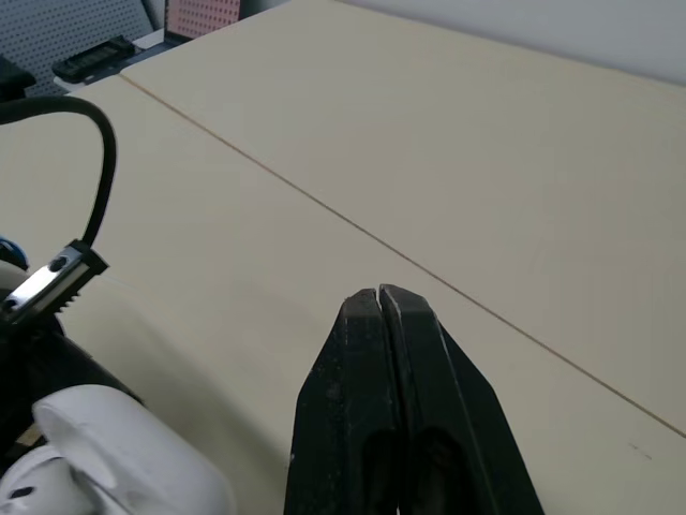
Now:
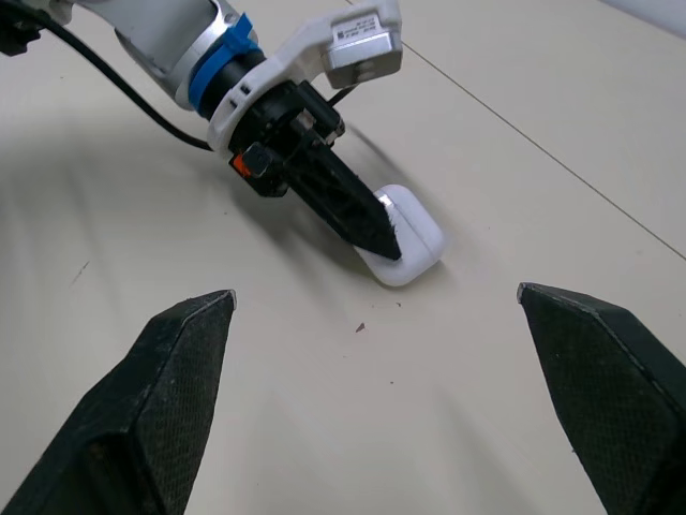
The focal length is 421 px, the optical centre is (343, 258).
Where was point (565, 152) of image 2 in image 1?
[413, 247]
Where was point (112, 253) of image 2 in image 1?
out of view
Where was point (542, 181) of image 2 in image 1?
hidden
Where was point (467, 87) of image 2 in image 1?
[311, 196]
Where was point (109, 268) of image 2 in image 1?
out of view
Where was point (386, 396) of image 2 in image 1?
out of view
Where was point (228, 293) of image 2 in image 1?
on the gripper
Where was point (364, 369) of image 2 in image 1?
out of view
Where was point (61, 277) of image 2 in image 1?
out of view
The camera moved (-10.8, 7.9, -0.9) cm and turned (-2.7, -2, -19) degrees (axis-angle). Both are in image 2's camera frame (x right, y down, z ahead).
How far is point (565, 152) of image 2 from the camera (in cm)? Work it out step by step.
Same point in image 1: (413, 247)
Lens distortion: small
Corrected for the turn = (413, 247) rotated by (2.7, 2, 19) degrees = (431, 253)
Parallax in x = 431 - 565 = -134 px
Pixels from centre = 431 - 343 = 88 px
Depth = (focal length × move right - pixels from centre × move ahead) / parallax = (421 × (-10.8) - 88 × (-0.9)) / (-134) = (-4546.8 - (-79.2)) / (-134) = -4467.6 / (-134) = 33.3 cm
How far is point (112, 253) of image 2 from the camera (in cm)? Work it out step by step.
Same point in image 1: out of view, so can't triangulate
Estimated depth ≈ 23.6 cm
